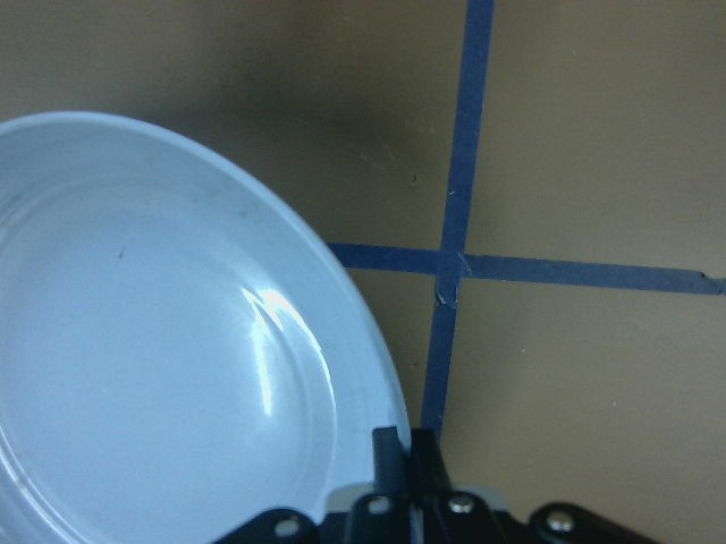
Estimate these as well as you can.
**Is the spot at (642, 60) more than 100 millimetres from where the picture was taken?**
Yes.

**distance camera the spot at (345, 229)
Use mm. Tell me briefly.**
Estimated at 210 millimetres.

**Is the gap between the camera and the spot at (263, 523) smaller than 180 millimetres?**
Yes.

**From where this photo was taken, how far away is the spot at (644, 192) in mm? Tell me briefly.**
It's 207 millimetres away.

